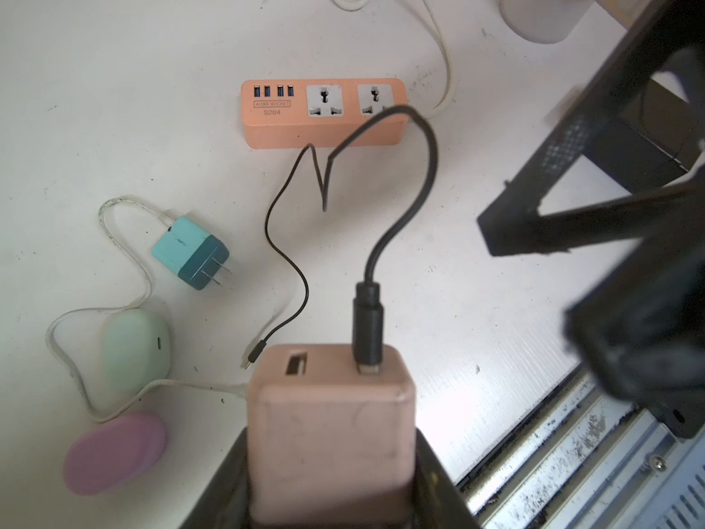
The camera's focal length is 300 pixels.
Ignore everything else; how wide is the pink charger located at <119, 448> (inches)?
About 1.5 inches.
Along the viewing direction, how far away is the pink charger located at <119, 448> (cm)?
About 20.5 centimeters.
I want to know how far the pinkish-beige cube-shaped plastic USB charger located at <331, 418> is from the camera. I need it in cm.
About 6.9 centimeters.
